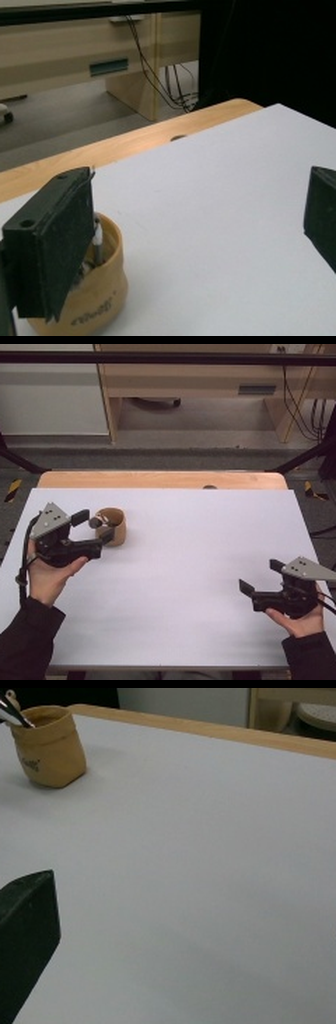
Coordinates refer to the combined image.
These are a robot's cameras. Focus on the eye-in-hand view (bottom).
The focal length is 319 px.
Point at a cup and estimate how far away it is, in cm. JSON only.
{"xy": [49, 750], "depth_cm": 36.8}
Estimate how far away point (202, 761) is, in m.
0.415
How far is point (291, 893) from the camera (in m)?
0.246
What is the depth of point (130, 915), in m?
0.247
